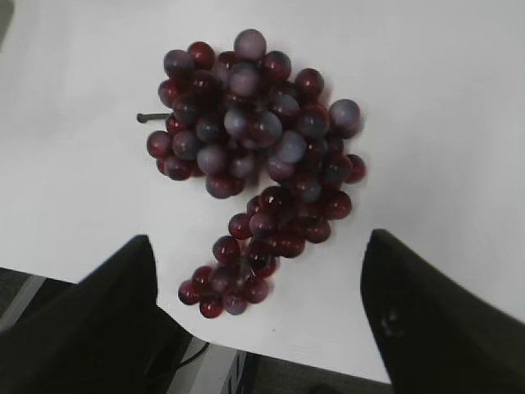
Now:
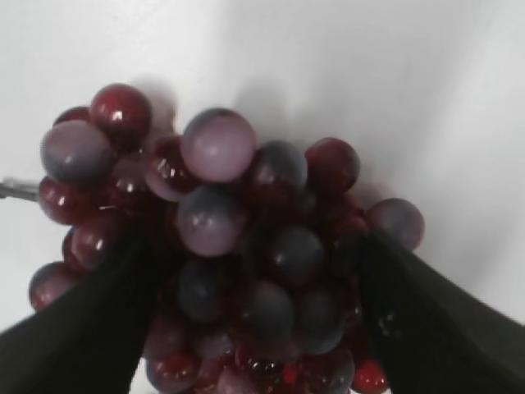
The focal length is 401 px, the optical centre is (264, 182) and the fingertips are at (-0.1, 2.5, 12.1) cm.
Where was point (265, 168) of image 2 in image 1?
[268, 57]
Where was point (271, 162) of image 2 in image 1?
[270, 54]
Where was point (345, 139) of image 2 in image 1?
[316, 68]
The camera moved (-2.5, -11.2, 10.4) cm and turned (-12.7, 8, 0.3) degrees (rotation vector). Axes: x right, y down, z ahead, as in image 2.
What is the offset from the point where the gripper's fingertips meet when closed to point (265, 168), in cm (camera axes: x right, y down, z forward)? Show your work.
Same point in image 1: (268, 57)
Lens distortion: small
Without the rotation = (268, 57) rotated by (12.7, -8, -0.3) degrees = (208, -51)
Shift in y = -51 - 168 = -219 px
Pixels from centre = -51 - 182 = -233 px
Depth = (focal length * move down - pixels from centre * move ahead) / shift = (401 * (-11.2) - (-233) * 10.4) / (-219) = (-4491.2 - (-2423.2)) / (-219) = -2068 / (-219) = 9.4 cm
Right of the camera = (x - centre x) * depth / focal length = (265 - 264) * 9.4 / 401 = 0.0 cm
Down from the camera = (y - centre y) * depth / focal length = (168 - 182) * 9.4 / 401 = -0.3 cm
From the fingertips = (right, down, depth) - fingertips = (0.0, -0.3, 9.4) - (-0.1, 2.5, 12.1) = (0.1, -2.8, -2.7) cm
Would closing now pinch that exact spot? no
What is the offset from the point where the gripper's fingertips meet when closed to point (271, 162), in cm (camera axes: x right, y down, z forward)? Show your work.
Same point in image 1: (270, 54)
Lens distortion: small
Without the rotation = (270, 54) rotated by (12.7, -8, -0.3) degrees = (210, -55)
Shift in y = -55 - 162 = -217 px
Pixels from centre = -55 - 182 = -237 px
Depth = (focal length * move down - pixels from centre * move ahead) / shift = (401 * (-11.2) - (-237) * 10.4) / (-217) = (-4491.2 - (-2464.8)) / (-217) = -2026.4 / (-217) = 9.3 cm
Right of the camera = (x - centre x) * depth / focal length = (271 - 264) * 9.3 / 401 = 0.2 cm
Down from the camera = (y - centre y) * depth / focal length = (162 - 182) * 9.3 / 401 = -0.5 cm
From the fingertips = (right, down, depth) - fingertips = (0.2, -0.5, 9.3) - (-0.1, 2.5, 12.1) = (0.3, -3.0, -2.8) cm
Would closing now pinch that exact spot? no
